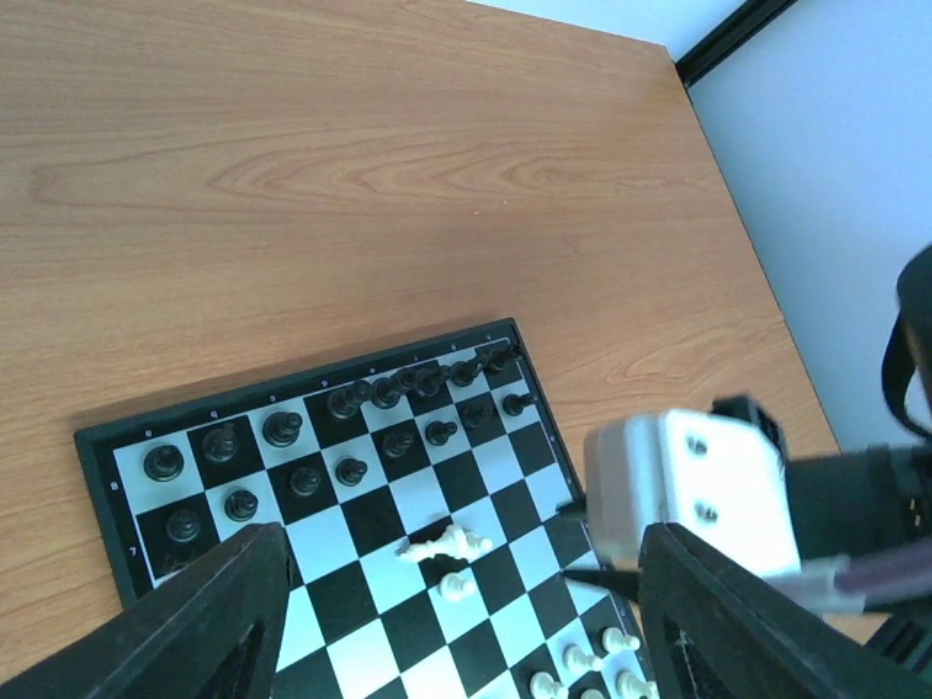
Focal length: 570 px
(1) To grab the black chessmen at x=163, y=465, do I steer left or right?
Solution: Going by the photo, left.
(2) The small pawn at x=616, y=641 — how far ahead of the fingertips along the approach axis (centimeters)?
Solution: 19.0 cm in the pointing direction.
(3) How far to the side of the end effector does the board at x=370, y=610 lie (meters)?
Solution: Approximately 0.051 m left.
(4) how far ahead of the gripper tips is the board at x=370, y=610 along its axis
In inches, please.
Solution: 5.8 in more.
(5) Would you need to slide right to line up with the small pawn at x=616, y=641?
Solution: yes
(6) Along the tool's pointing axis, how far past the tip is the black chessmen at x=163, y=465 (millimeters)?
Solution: Roughly 154 mm ahead of the tips.
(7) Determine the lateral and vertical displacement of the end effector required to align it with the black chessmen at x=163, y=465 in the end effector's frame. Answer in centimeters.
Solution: Go 14.7 cm left and 9.5 cm down.
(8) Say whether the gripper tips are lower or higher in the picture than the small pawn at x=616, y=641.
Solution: In the picture, the gripper tips appear higher than the small pawn at x=616, y=641.
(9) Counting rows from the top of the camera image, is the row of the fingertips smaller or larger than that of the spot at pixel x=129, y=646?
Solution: The row number is smaller for the fingertips.
